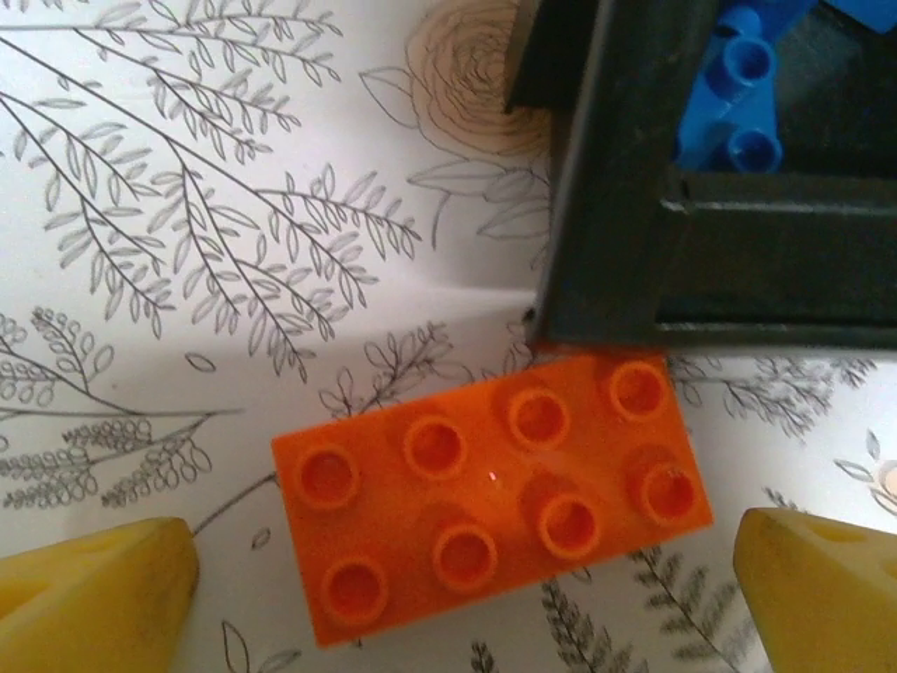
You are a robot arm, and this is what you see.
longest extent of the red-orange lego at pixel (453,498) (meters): 0.062
